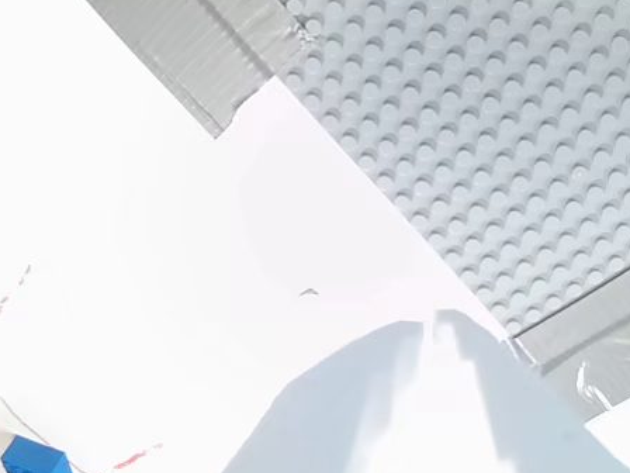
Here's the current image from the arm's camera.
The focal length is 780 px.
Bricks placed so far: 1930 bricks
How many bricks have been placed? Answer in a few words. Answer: 1930 bricks
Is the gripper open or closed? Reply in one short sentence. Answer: The gripper looks closed or nearly closed, with its finger tips close together.
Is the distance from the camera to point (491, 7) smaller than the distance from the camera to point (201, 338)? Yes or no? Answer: Yes.
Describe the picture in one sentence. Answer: Pale gripper fingers are over a white surface, with a grey studded plate held down by silver tape at the upper right and part of a blue block at the lower left.
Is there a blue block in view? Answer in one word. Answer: Yes
